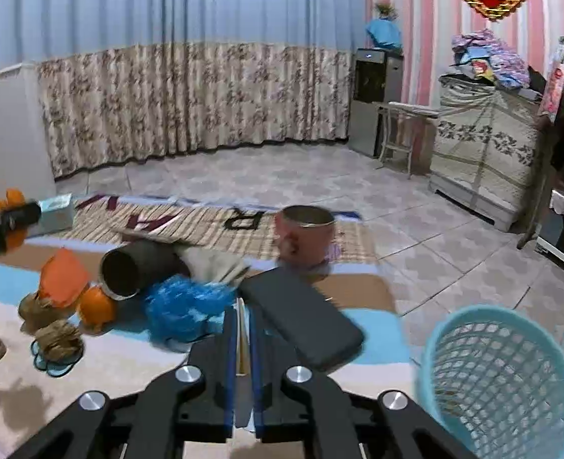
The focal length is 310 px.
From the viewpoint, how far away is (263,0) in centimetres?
213.2

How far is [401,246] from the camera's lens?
1449 millimetres

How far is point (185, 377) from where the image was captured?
0.073 meters

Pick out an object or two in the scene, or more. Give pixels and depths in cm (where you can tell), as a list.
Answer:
- light-blue basket (497, 396)
- worktop (131, 362): 26.4 cm
- blue plastic wad (185, 305): 29.4 cm
- thin card (241, 340)

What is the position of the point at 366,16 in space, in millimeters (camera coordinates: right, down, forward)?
(953, -2186, 2605)

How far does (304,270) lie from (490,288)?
122.0 centimetres

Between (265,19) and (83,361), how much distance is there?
9.088 feet

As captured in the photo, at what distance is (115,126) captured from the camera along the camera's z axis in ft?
6.757

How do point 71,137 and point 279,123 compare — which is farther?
point 279,123

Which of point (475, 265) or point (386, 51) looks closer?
point (475, 265)

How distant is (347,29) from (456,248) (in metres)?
2.358

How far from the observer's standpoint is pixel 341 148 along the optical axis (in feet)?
9.823

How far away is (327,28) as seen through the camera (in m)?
2.490

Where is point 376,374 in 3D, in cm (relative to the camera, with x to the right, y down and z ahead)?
(10.1, 14.6, 28.4)

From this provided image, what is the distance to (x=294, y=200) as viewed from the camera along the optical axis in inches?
71.49

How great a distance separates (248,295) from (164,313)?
106mm

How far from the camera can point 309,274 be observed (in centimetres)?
42.4
